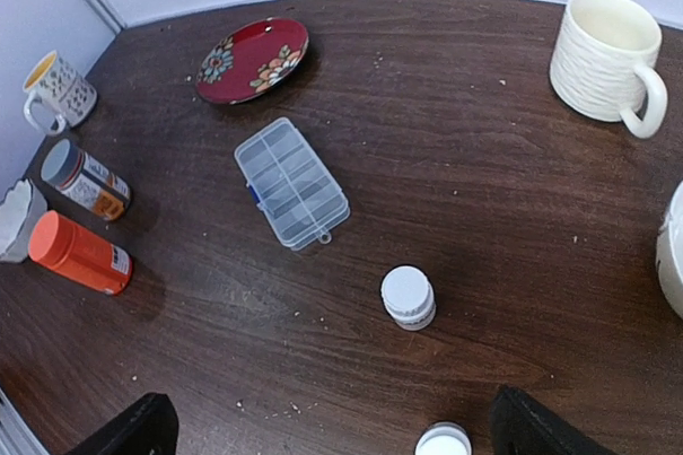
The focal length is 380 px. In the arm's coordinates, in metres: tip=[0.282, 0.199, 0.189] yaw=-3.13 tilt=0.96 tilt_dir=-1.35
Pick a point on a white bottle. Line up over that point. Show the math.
White bottle: at (408, 295)
Going straight down, the gripper lands at: (408, 411)
Error right in the picture ≈ 0.012 m
Error up in the picture ≈ 0.070 m
Picture right, in the arm's axes = (cos(yaw), sin(yaw)) = (cos(-3.13), sin(-3.13)) = (-1.000, -0.012)
Picture up, in the arm's axes = (-sin(yaw), cos(yaw)) = (0.012, -1.000)
Move = error right × picture right + error up × picture up = 0.012 × (-1.000, -0.012) + 0.070 × (0.012, -1.000) = (-0.011, -0.070) m
Goal = tip + move = (0.282, 0.199) + (-0.011, -0.070) = (0.271, 0.129) m
Length of the move = √((-0.011)² + (-0.070)²) = 0.071 m
Lined up before the move (within 0.02 m)? 0.071 ≥ 0.02, so no
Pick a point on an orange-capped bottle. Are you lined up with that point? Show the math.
Orange-capped bottle: at (64, 247)
Going straight down, the gripper lands at: (408, 411)
Error right in the picture ≈ -0.277 m
Error up in the picture ≈ 0.124 m
Picture right, in the arm's axes = (cos(yaw), sin(yaw)) = (cos(-3.13), sin(-3.13)) = (-1.000, -0.012)
Picture up, in the arm's axes = (-sin(yaw), cos(yaw)) = (0.012, -1.000)
Move = error right × picture right + error up × picture up = -0.277 × (-1.000, -0.012) + 0.124 × (0.012, -1.000) = (0.278, -0.121) m
Goal = tip + move = (0.282, 0.199) + (0.278, -0.121) = (0.560, 0.078) m
Length of the move = √(0.278² + (-0.121)²) = 0.303 m
Lined up (within 0.02 m)? 0.303 ≥ 0.02, so no
